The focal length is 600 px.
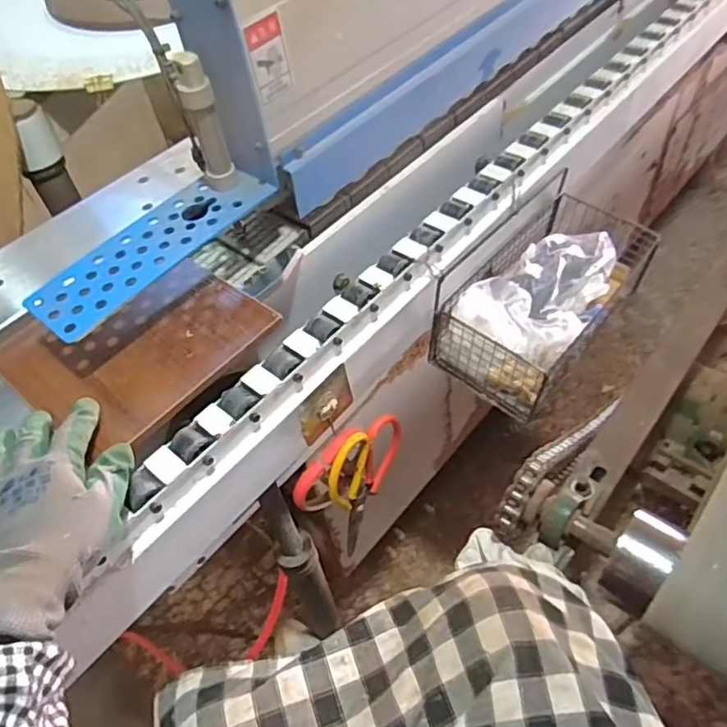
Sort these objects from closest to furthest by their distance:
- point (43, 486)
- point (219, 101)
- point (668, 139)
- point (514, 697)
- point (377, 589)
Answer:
point (43, 486) < point (514, 697) < point (219, 101) < point (377, 589) < point (668, 139)

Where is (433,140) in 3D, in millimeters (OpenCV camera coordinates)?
(83, -264, 707)

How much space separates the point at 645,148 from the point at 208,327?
1277 mm

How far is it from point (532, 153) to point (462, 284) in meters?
0.175

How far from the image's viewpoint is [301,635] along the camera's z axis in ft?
2.965

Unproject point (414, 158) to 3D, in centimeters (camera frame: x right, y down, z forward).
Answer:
(6.0, -23.8, 69.6)

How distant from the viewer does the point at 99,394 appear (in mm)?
488

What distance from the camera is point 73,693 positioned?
1.132 meters

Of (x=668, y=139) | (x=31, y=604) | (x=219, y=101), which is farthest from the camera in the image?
(x=668, y=139)

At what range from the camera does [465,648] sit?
0.512 metres

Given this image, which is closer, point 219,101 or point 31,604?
point 31,604

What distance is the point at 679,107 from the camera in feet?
4.748

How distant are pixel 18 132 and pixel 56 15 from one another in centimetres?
33.6

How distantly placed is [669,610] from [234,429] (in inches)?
17.93

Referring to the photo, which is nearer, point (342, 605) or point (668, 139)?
point (342, 605)

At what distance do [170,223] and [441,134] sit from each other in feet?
1.162

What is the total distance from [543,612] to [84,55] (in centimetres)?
102.0

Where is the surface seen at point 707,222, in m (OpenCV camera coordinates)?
(1.115, -0.456, 1.936)

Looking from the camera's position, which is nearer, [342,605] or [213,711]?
[213,711]

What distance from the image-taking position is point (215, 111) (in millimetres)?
513

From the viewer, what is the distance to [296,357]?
0.505m

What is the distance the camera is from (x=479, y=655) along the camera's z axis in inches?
19.68

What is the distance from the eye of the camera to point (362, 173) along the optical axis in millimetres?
635
